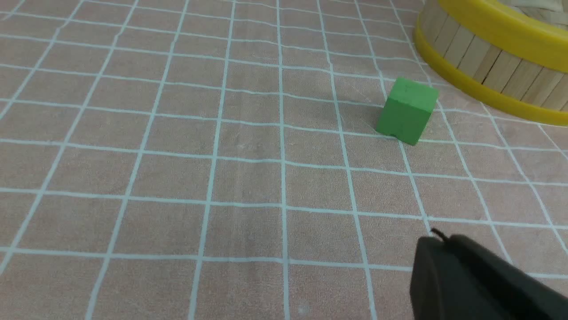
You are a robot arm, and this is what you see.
Q: Out of the basket wall at 497,67 and the spot at pixel 205,187, which is closer in?
A: It's the spot at pixel 205,187.
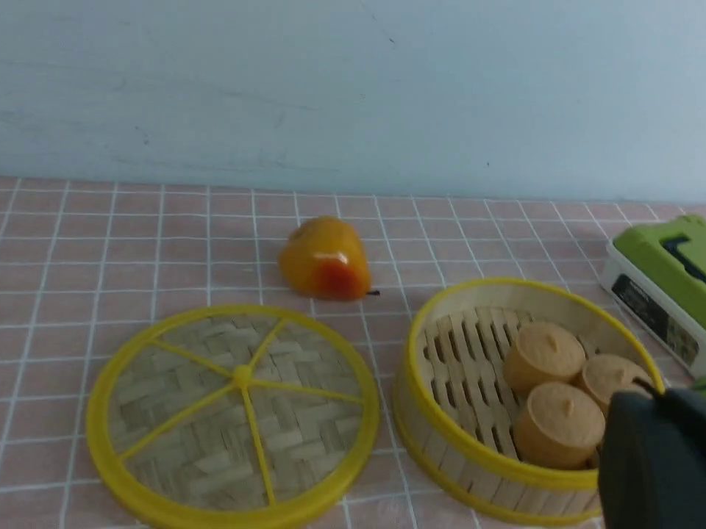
Q: Out of the steamer basket at 476,469 and the spot at pixel 520,133, which is closer in?
A: It's the steamer basket at 476,469.
